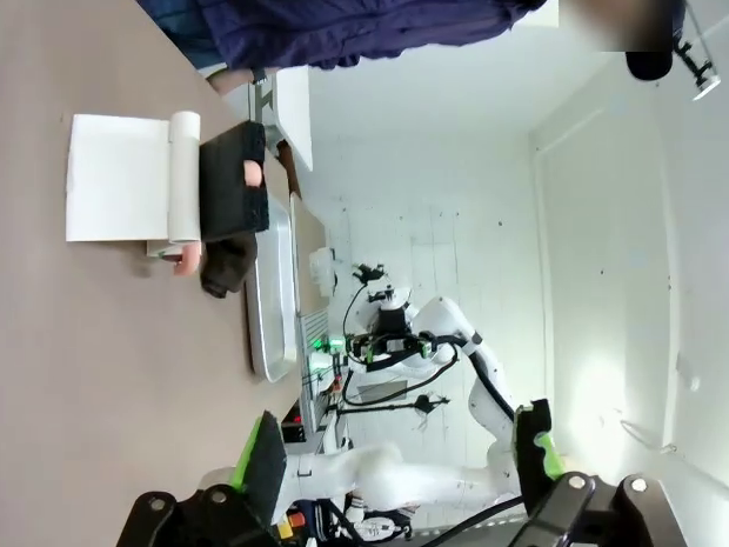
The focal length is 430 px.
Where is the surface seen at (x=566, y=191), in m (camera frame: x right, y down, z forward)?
(1.768, -0.726, 3.419)

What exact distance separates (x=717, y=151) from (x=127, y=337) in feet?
7.592

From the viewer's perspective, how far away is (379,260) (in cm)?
438.5

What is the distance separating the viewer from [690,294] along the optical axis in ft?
5.924

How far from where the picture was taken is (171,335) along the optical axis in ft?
1.428

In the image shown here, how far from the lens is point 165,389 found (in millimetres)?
407

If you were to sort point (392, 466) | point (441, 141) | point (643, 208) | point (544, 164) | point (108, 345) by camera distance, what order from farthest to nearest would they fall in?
point (441, 141) > point (544, 164) > point (643, 208) > point (392, 466) > point (108, 345)

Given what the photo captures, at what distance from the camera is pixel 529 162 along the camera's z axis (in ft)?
13.654

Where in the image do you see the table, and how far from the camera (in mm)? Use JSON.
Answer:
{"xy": [58, 380], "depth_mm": 242}

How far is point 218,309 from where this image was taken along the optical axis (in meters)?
0.587

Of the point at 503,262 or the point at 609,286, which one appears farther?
the point at 503,262

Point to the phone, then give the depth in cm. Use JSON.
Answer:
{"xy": [232, 180], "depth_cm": 30.2}

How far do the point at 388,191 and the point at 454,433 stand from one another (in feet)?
8.380

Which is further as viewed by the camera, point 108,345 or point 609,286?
point 609,286

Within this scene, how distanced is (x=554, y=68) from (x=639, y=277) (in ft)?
5.331

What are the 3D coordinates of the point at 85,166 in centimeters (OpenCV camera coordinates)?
(-21.6, -8.4, 27.4)

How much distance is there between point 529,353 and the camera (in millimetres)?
4107

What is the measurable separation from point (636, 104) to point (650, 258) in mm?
959

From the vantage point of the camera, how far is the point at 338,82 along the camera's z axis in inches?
126.91
